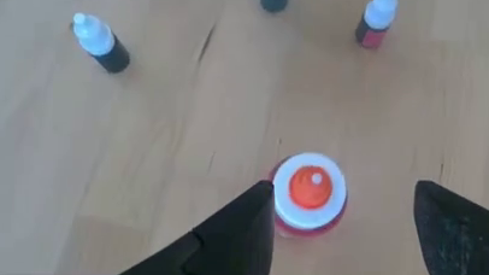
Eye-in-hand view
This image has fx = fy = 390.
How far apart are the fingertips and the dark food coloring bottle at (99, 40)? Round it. 18cm.
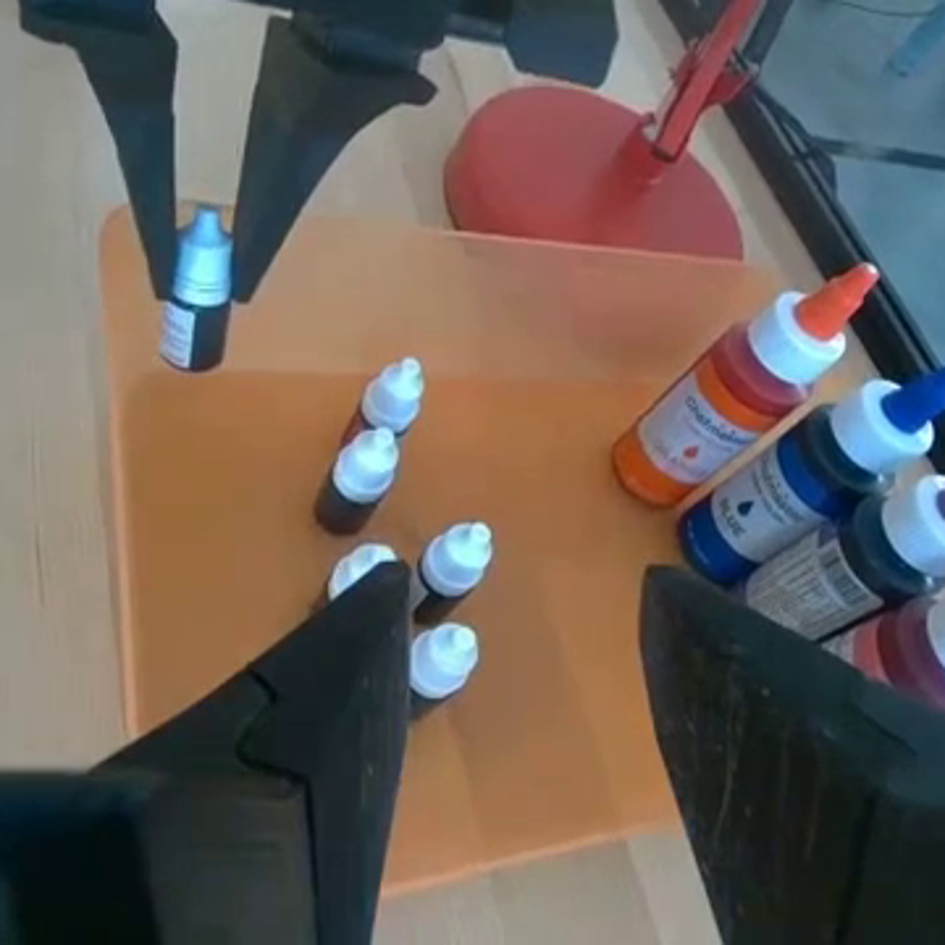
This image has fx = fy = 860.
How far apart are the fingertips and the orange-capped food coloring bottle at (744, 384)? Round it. 21cm.
